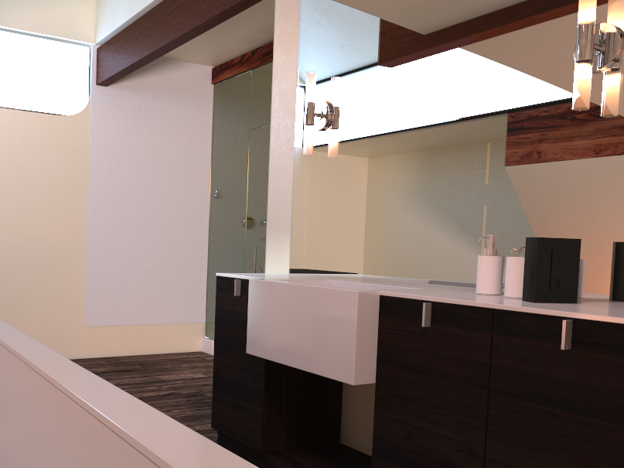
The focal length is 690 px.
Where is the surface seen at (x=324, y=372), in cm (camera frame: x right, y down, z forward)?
(4, 41, 202)

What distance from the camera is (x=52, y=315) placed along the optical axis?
17.5 feet

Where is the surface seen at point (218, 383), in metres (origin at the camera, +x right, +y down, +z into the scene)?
(-0.38, 0.61, 2.76)

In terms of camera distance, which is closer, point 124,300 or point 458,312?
point 458,312

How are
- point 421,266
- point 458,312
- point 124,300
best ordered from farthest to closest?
point 124,300, point 421,266, point 458,312

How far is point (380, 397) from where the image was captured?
76.2 inches

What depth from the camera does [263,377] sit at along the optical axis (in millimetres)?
2468

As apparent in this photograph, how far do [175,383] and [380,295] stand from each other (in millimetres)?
3035

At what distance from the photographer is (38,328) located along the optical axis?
207 inches

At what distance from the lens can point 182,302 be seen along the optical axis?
19.5 ft

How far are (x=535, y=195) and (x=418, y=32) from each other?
791 millimetres

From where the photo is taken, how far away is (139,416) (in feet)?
3.94

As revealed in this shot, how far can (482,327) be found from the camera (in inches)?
64.4

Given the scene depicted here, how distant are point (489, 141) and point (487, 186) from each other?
0.13 meters

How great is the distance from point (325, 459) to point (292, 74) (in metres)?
1.67

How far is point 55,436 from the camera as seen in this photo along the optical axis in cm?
146

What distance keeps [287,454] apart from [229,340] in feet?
1.65

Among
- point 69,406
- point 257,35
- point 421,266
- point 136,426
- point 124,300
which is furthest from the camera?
point 124,300

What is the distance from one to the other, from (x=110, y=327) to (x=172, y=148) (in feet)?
5.24

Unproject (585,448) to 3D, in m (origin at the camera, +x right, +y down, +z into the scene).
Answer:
(0.57, 0.44, 1.40)

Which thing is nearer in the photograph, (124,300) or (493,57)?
(493,57)

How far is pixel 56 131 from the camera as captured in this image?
5.36 meters

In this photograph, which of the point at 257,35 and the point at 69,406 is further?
the point at 257,35
